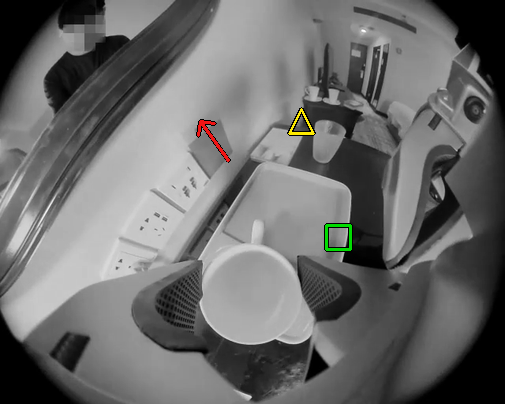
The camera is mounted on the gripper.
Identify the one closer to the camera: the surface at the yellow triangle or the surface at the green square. the surface at the green square
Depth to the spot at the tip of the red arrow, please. roughly 19.5 centimetres
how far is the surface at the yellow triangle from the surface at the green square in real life roughly 111.2 centimetres
